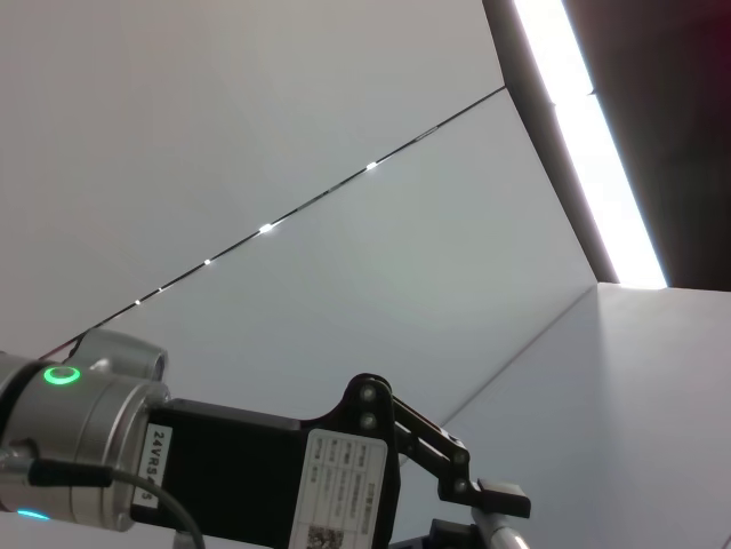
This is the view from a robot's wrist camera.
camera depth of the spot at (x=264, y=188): 0.84 m.
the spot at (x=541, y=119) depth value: 2.95 m.
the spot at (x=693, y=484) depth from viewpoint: 0.69 m.
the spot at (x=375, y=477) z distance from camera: 0.28 m.
